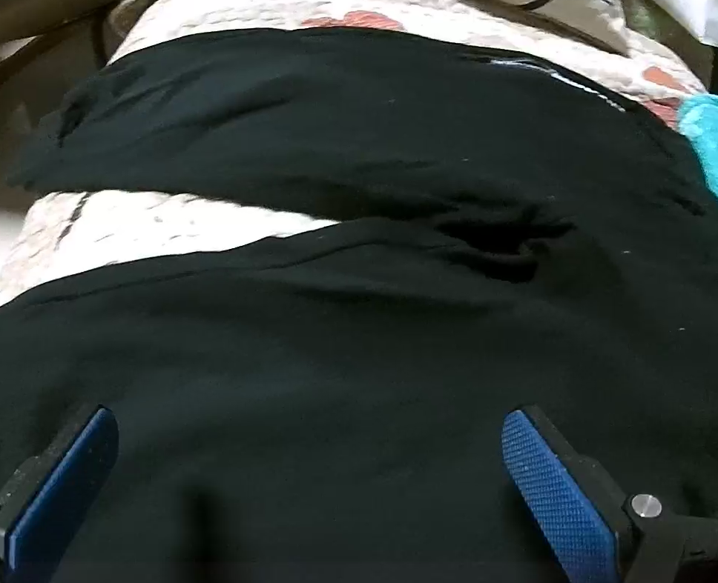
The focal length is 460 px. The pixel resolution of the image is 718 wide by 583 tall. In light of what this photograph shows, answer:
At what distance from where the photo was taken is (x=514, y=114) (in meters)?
0.273

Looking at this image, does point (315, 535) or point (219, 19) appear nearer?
point (315, 535)

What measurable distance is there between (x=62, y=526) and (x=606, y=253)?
231mm

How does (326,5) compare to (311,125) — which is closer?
(311,125)

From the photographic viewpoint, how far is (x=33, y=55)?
0.884 meters

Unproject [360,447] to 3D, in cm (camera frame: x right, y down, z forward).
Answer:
(0.1, 5.4, 15.1)

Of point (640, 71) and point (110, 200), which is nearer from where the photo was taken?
point (110, 200)

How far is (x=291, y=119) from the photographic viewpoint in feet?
0.799

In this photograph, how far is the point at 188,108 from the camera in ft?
0.802

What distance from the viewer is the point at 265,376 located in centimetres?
15.9

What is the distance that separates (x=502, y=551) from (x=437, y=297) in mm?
99

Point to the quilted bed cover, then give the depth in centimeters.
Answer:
(165, 227), 20.0 centimeters

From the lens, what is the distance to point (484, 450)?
0.511 ft

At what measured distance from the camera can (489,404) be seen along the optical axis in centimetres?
16.4

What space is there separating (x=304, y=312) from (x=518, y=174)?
0.137m

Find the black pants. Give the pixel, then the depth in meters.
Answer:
[357, 338], 0.169 meters

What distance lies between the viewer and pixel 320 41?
0.296 m

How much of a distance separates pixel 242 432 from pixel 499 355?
100mm

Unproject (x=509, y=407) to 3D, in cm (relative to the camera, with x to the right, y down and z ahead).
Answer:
(5.8, 4.4, 16.4)
